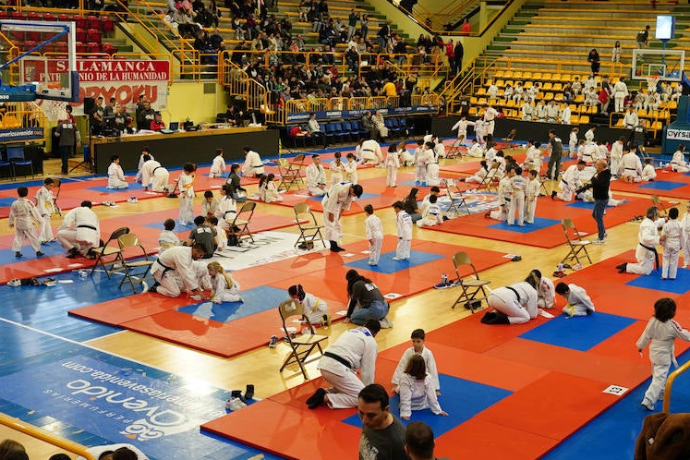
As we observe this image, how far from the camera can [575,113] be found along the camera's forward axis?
132ft

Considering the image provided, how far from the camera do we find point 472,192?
26075mm

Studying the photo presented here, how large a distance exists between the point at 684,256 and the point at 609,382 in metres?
7.66

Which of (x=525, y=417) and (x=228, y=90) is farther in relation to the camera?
(x=228, y=90)

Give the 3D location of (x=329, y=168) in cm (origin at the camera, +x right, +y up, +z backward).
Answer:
(-44, 175, -2581)

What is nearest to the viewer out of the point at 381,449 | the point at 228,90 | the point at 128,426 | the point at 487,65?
the point at 381,449

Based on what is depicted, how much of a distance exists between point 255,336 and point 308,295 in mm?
1021

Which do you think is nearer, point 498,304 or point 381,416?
point 381,416

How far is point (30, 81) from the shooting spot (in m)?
28.9

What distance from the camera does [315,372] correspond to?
1235 cm

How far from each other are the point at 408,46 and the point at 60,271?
3396 centimetres

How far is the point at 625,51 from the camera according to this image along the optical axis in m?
43.1

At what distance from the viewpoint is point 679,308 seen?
15.3 meters

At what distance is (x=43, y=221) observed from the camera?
18.3 metres

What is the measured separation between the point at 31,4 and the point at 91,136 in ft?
22.0

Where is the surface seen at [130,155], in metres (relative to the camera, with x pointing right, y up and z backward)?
(-6.72, 2.33, -28.57)

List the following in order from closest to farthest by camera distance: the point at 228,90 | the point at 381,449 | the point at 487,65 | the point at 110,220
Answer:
1. the point at 381,449
2. the point at 110,220
3. the point at 228,90
4. the point at 487,65

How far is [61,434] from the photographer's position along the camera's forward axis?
10163 millimetres

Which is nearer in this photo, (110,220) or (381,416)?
(381,416)

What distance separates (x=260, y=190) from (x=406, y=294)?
935cm

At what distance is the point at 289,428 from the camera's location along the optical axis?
10.5 metres

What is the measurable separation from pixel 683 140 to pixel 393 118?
40.3 feet

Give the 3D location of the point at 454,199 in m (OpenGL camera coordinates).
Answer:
(2.97, 0.83, -24.30)
